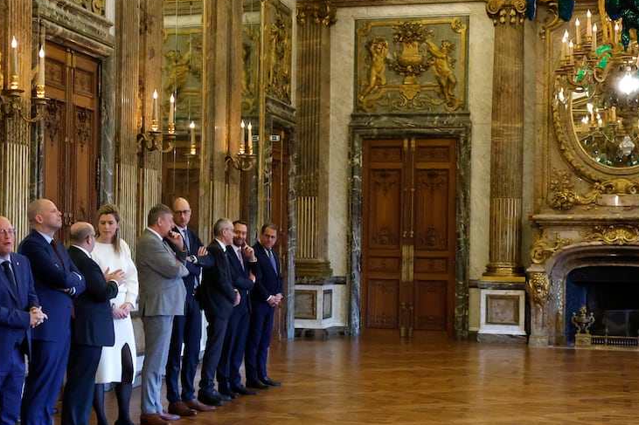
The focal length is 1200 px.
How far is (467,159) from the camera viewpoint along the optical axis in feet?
57.1

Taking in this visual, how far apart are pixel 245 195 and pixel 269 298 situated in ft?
13.6

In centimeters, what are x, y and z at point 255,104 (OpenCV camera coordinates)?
(-80, -136, 1512)

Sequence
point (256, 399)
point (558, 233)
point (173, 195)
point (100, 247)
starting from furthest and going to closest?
point (558, 233) > point (173, 195) > point (256, 399) > point (100, 247)

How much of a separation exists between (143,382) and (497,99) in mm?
9995

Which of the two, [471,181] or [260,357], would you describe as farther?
[471,181]

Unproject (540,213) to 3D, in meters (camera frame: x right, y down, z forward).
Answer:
(3.01, 0.02, 16.98)

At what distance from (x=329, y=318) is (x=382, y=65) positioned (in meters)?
3.74

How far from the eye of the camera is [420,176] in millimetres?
17650

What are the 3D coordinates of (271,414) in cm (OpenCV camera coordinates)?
(-37, 155, 922)

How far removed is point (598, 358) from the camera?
15.1m

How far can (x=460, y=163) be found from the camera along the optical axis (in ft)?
57.1

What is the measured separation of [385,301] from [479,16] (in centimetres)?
430

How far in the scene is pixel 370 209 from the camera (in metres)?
17.7

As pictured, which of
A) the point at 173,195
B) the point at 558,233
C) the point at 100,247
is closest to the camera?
the point at 100,247

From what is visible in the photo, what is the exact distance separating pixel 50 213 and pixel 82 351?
1122 millimetres

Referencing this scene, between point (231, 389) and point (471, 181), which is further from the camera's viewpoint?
point (471, 181)

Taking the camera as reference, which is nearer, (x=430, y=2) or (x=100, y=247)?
(x=100, y=247)

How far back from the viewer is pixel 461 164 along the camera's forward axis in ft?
57.2

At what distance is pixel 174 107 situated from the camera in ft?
40.0

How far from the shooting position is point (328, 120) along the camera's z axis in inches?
690

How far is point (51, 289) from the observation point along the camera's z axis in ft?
21.6

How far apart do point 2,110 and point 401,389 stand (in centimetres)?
472
